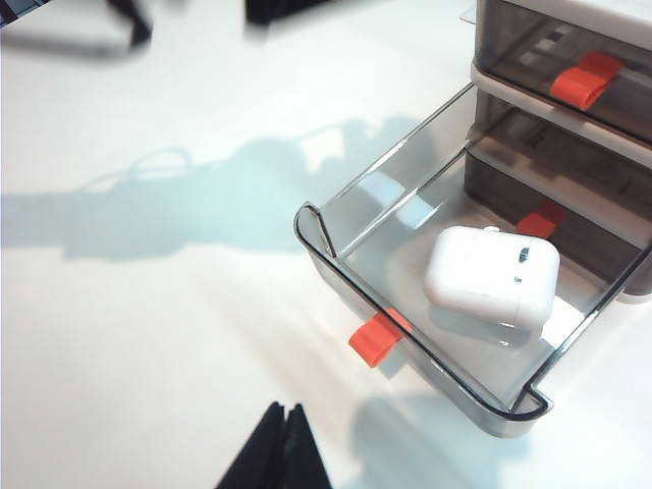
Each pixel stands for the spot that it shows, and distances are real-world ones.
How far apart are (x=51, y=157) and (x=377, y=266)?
337 mm

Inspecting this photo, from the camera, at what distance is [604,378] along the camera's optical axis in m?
0.244

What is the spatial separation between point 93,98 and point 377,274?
372mm

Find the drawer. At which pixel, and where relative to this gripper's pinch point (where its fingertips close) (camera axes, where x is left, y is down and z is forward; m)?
[360,209], offset (-0.024, -0.055, 0.143)

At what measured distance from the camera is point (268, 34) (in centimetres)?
49.1

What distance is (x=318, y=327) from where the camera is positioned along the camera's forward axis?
290 mm

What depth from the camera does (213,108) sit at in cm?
43.6

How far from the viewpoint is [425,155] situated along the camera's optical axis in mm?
251

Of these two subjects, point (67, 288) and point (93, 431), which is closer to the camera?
point (93, 431)

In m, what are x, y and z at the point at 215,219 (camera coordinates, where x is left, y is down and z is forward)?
(0.090, -0.018, 0.357)

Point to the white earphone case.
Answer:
(492,275)

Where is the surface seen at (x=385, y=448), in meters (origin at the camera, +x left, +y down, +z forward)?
(-0.028, 0.108, 0.244)

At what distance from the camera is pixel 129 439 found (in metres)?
0.272

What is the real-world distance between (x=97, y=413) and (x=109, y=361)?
3.3cm

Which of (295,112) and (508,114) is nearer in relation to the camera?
(508,114)

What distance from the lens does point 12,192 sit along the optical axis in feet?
1.380

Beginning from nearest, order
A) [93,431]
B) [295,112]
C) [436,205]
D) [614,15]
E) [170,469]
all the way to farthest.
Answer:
1. [614,15]
2. [170,469]
3. [93,431]
4. [436,205]
5. [295,112]

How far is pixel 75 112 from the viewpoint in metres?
0.473

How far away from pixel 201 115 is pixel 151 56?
136 mm
